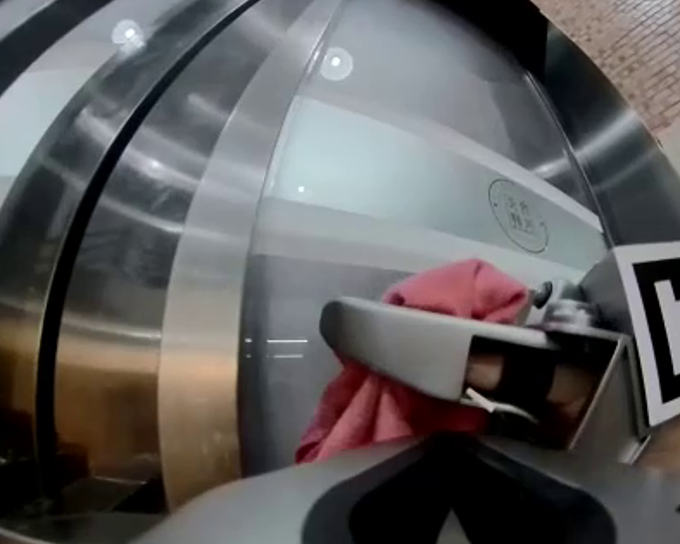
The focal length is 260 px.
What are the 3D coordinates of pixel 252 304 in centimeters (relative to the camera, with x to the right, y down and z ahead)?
(-5.8, 2.1, 17.8)

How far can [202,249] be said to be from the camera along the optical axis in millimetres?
168

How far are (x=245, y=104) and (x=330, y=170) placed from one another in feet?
0.315

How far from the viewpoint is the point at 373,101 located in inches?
12.11

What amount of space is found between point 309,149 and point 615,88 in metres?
0.960

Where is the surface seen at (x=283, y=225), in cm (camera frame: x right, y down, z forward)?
(-4.2, -3.5, 20.5)

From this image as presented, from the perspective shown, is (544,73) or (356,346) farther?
(544,73)

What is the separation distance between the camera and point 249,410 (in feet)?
0.496

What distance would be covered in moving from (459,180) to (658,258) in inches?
10.71

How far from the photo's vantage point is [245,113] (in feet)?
0.720

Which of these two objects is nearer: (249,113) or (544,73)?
(249,113)

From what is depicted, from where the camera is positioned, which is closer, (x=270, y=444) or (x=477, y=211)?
(x=270, y=444)

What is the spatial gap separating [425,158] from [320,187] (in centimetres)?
14.4

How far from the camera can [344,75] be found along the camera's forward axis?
1.026ft

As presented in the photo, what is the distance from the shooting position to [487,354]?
3.35 inches

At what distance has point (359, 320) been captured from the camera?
0.373 feet

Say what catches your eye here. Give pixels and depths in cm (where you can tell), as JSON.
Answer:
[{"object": "brick wall", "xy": [651, 9]}, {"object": "cloth", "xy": [427, 303], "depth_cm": 11.4}, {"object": "steel bar", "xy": [209, 334], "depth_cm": 15.1}]

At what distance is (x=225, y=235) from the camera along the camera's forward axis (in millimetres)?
176
